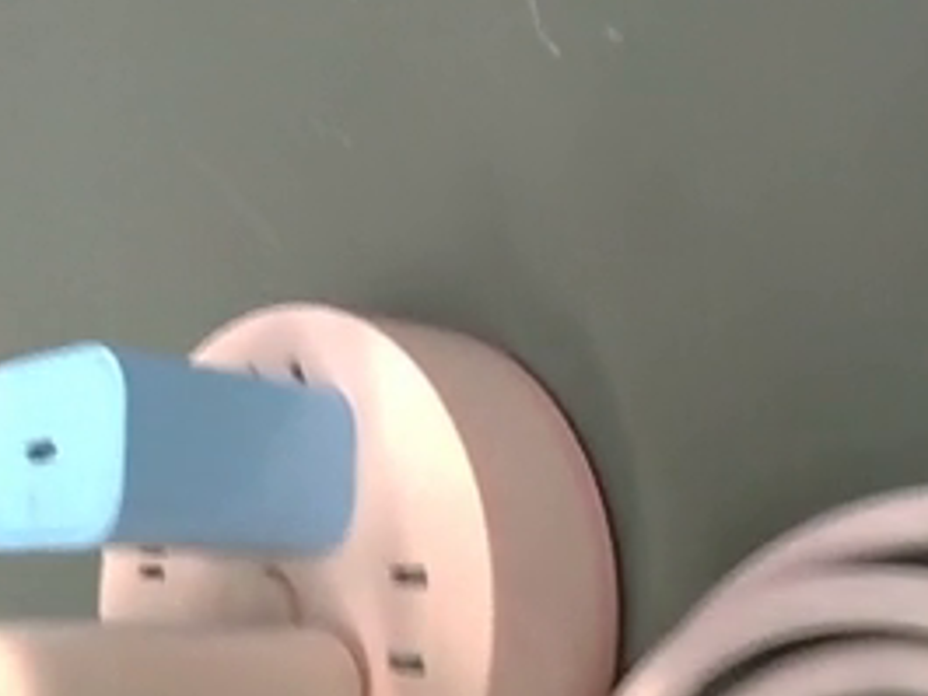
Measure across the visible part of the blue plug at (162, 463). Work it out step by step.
Physical size ≈ 2.6 cm
Edges: (161, 542), (164, 357)
Apparent size = √((164 - 161)² + (542 - 357)²) = 185 px
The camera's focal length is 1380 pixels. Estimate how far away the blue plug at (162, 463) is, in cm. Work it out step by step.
Distance from the camera = focal length · physical size / apparent size = 1380 · 2.6 / 185 = 19.4 cm
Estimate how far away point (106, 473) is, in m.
0.187
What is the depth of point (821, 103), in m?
0.191
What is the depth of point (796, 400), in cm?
19.1
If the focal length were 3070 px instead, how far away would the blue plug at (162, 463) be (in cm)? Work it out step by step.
Distance from the camera = focal length · physical size / apparent size = 3070 · 2.6 / 185 = 43.1 cm
